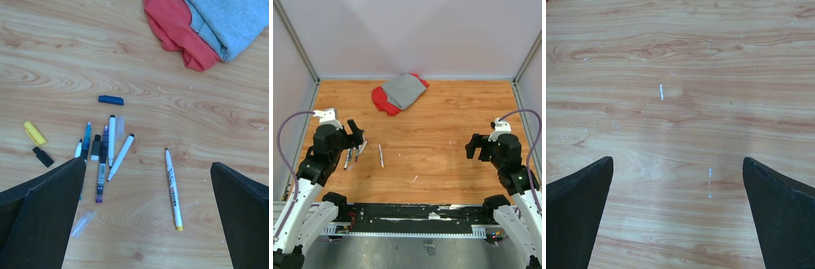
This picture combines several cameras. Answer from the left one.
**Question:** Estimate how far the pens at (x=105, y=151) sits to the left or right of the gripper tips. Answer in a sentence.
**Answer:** Seen from the wrist camera, the pens at (x=105, y=151) are offset from the fingertips by 6.8 centimetres left.

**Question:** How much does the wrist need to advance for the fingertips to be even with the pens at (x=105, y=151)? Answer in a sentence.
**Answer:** Moving straight along its axis, the tool tip reaches the level of the pens at (x=105, y=151) after 11.7 centimetres.

